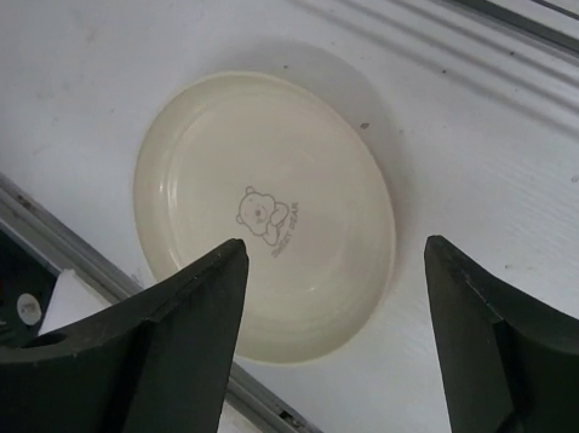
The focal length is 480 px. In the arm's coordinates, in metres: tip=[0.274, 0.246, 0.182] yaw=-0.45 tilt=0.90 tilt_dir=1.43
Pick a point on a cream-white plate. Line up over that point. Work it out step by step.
Cream-white plate: at (267, 211)
Where the gripper would land: (439, 207)
Offset right in the image ~ -0.115 m
Offset up in the image ~ -0.002 m
Image right, in the arm's axes = (cos(yaw), sin(yaw)) = (cos(-0.45), sin(-0.45)) = (0.900, -0.435)
Image up, in the arm's axes = (-sin(yaw), cos(yaw)) = (0.435, 0.900)
Move = offset right * image right + offset up * image up = -0.115 * (0.900, -0.435) + (-0.002) * (0.435, 0.900) = (-0.104, 0.048) m
New position = tip + move = (0.274, 0.246) + (-0.104, 0.048) = (0.170, 0.294) m
Distance to move = sqrt((-0.104)**2 + 0.048**2) = 0.115 m
Lined up already (within 0.02 m)? 0.115 >= 0.02, so no
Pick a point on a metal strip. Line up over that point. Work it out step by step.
Metal strip: at (73, 242)
Where the gripper would land: (439, 207)
Offset right in the image ~ -0.320 m
Offset up in the image ~ -0.035 m
Image right, in the arm's axes = (cos(yaw), sin(yaw)) = (cos(-0.45), sin(-0.45)) = (0.900, -0.435)
Image up, in the arm's axes = (-sin(yaw), cos(yaw)) = (0.435, 0.900)
Move = offset right * image right + offset up * image up = -0.320 * (0.900, -0.435) + (-0.035) * (0.435, 0.900) = (-0.303, 0.108) m
New position = tip + move = (0.274, 0.246) + (-0.303, 0.108) = (-0.029, 0.354) m
Distance to move = sqrt((-0.303)**2 + 0.108**2) = 0.322 m
Lined up already (within 0.02 m)? 0.322 >= 0.02, so no
